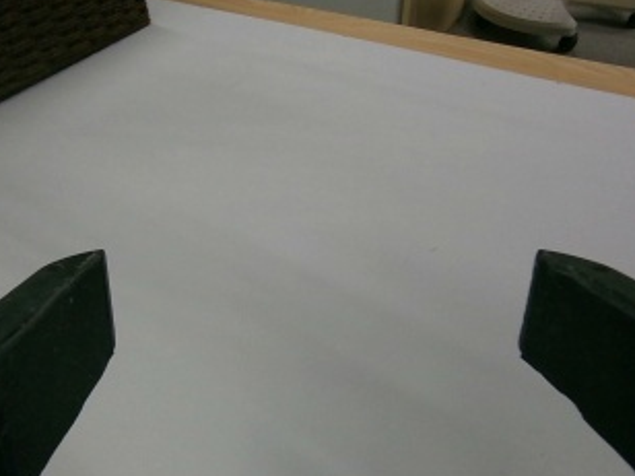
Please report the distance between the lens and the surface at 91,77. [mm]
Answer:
Approx. 414 mm
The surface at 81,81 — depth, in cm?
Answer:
Approx. 40.9 cm
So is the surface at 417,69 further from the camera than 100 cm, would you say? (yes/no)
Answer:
No
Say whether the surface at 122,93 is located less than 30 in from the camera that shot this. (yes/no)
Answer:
Yes
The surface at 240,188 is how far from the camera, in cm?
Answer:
Approx. 29.6 cm
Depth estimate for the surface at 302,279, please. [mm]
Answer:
Approx. 244 mm
